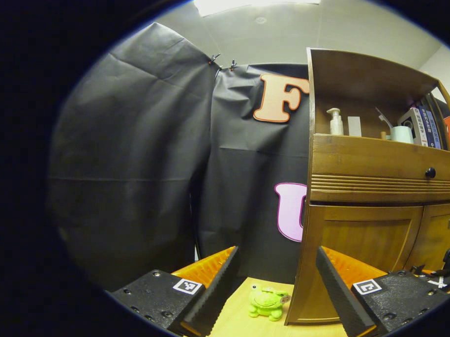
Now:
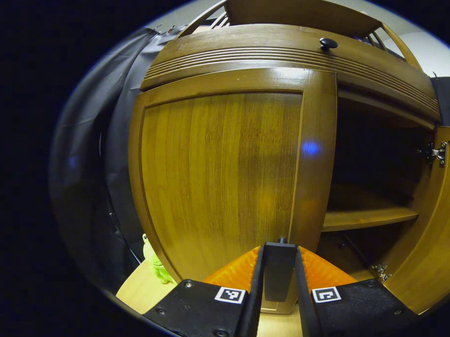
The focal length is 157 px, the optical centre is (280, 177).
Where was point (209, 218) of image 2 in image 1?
hidden
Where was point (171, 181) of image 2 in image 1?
hidden
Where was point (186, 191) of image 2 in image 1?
hidden
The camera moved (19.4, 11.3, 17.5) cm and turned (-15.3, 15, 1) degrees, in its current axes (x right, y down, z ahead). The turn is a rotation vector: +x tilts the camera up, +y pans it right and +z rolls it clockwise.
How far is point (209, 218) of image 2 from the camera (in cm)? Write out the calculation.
Same point in image 1: hidden, so can't triangulate
Estimated depth ≈ 16.9 cm
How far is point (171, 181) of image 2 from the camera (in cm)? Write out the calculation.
Same point in image 1: hidden, so can't triangulate
Estimated depth ≈ 16.1 cm
